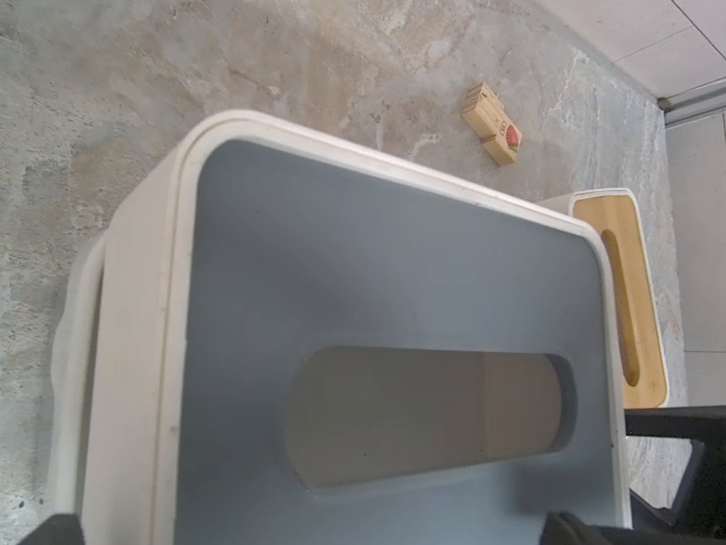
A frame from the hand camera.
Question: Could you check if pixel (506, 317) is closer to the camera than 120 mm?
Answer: no

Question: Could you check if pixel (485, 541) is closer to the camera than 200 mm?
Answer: yes

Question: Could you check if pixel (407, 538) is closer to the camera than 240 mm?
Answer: yes

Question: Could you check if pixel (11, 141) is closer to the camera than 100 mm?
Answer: no

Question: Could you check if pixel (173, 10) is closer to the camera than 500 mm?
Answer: yes

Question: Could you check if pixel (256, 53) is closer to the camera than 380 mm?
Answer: yes

